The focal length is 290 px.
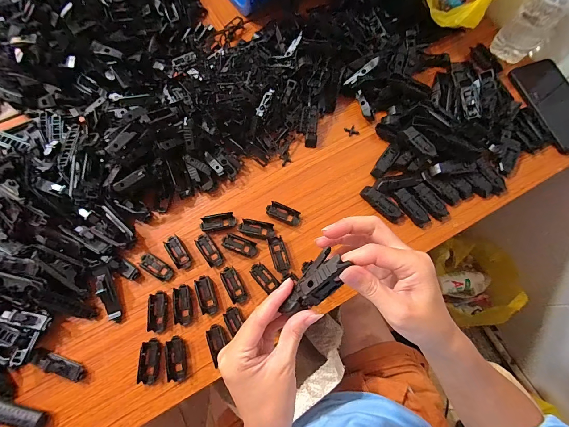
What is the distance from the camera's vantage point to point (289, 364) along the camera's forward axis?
0.741 ft

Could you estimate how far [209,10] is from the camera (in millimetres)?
554

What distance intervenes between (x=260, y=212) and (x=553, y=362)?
0.920 metres

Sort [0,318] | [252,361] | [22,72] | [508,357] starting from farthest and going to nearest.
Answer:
[508,357] → [22,72] → [0,318] → [252,361]

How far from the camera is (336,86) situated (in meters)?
0.471

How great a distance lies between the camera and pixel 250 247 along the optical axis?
0.410 meters

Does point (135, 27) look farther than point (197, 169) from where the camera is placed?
Yes

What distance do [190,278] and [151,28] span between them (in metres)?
0.420

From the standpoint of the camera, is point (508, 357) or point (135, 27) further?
point (508, 357)

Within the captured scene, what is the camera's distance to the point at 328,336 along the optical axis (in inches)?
17.99

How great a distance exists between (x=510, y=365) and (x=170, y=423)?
1.055m

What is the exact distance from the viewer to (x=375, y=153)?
0.463 metres

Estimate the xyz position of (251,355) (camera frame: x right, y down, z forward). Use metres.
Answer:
(-0.025, 0.109, 0.224)

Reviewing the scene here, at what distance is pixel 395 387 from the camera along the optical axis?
47.9cm

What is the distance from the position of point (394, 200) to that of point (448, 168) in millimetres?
91

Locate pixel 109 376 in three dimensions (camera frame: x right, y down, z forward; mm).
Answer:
(-216, 201, 361)

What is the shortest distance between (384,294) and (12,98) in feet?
2.007

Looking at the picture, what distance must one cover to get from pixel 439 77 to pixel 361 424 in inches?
21.37

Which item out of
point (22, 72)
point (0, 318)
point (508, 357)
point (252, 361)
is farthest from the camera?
point (508, 357)

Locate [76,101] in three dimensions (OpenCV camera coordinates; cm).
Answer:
(-33.3, -17.8, 46.6)

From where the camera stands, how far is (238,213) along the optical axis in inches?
16.61

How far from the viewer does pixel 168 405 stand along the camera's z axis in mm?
353

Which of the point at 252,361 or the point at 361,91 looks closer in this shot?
the point at 252,361
